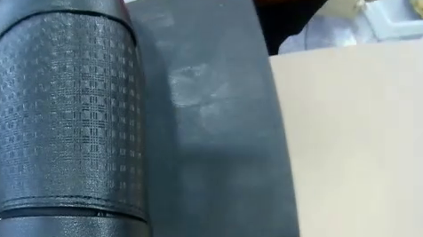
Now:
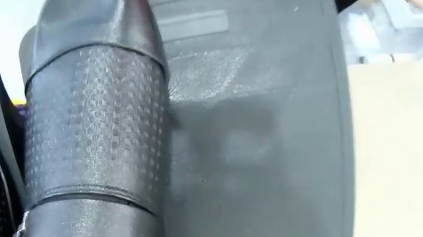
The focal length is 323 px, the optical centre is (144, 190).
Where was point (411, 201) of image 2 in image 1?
[362, 160]
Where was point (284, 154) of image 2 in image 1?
[224, 107]
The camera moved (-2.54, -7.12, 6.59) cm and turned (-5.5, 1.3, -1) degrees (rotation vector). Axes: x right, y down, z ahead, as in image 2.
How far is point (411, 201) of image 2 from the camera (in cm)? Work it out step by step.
In image 1: (362, 160)
Lens distortion: too large to triangulate
Estimated depth ≈ 24.9 cm
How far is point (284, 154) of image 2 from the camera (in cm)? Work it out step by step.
In image 1: (224, 107)
Lens distortion: too large to triangulate
Estimated depth ≈ 19.0 cm
